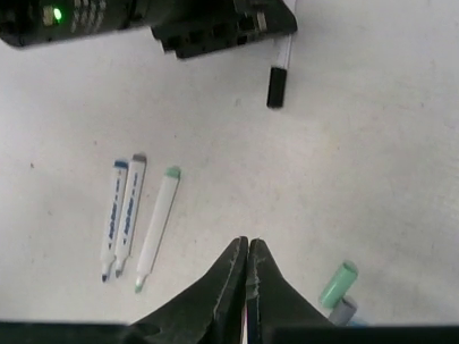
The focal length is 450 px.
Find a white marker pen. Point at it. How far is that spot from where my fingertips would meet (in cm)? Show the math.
Where the fingertips would meet: pixel (247, 250), depth ≈ 14.9 cm
White marker pen: pixel (119, 174), depth ≈ 41.0 cm
Ahead = object depth - fingertip depth = 41.0 - 14.9 = 26.1 cm
Right of the fingertips ≈ -13.0 cm
Down from the fingertips ≈ -4.1 cm
Distance = √(ahead² + right² + down²) = √(26.1² + (-13.0)² + (-4.1)²) = 29.4 cm
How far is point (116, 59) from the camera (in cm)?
44.5
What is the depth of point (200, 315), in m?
0.085
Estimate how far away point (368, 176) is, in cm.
30.1
